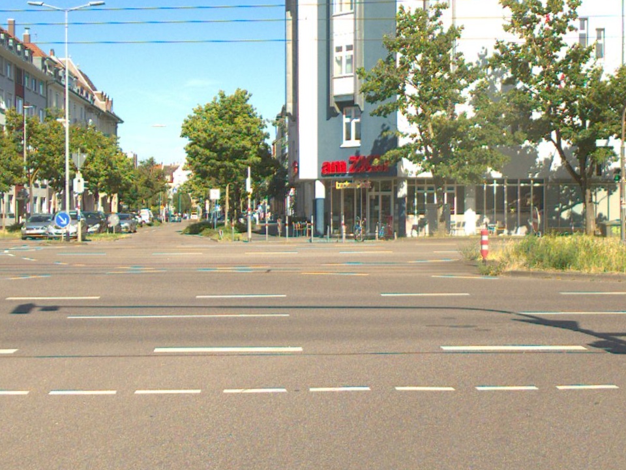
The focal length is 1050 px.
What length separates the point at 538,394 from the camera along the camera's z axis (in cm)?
849

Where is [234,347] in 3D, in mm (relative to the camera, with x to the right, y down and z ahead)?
(-819, 1122, 11032)

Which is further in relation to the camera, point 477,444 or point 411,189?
point 411,189

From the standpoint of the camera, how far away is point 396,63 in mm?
44809

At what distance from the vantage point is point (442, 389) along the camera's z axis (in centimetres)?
863

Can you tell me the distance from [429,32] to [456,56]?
1791 millimetres

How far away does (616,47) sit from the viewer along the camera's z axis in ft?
186

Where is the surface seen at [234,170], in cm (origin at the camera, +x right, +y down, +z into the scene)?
(-530, -410, 7072)

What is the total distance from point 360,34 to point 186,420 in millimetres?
48842

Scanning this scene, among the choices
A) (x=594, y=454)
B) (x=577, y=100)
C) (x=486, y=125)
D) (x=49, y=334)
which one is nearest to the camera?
(x=594, y=454)

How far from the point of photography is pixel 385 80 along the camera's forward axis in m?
46.4

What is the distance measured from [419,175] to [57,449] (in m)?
49.3

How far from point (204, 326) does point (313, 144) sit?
147 ft

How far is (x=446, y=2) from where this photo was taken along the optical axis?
5503 cm

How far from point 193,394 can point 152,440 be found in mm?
1499

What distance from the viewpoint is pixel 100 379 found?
917 cm

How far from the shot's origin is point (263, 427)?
7.30 meters

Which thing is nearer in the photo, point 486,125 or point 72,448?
point 72,448

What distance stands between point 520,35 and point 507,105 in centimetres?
403

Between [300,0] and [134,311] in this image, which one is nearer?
[134,311]

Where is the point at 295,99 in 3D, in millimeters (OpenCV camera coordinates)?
(-1021, -7266, 59091)

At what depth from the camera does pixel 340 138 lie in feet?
185

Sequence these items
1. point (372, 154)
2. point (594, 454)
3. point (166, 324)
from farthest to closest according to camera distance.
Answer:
1. point (372, 154)
2. point (166, 324)
3. point (594, 454)
